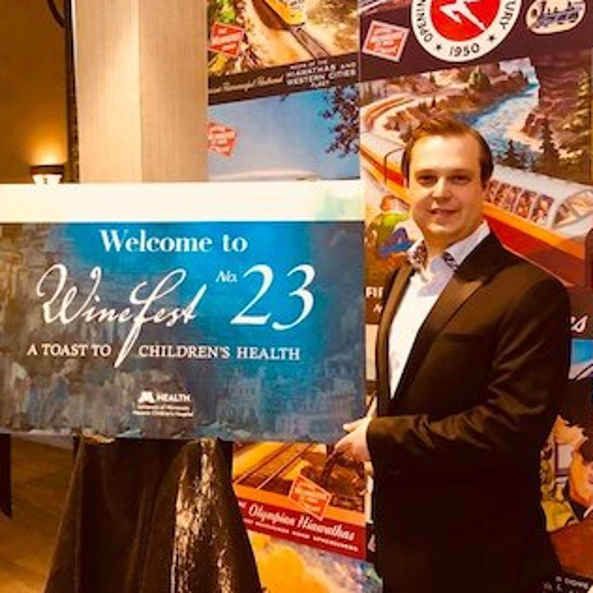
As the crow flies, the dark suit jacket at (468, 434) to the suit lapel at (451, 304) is 0.25 m.
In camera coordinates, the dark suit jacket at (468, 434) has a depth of 2.31 m.
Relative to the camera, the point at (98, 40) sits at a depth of 3.19 m.
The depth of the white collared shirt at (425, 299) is 2.49 m.
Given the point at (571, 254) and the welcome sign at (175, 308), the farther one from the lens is the point at (571, 254).
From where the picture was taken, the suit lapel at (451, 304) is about 2.37 m away.
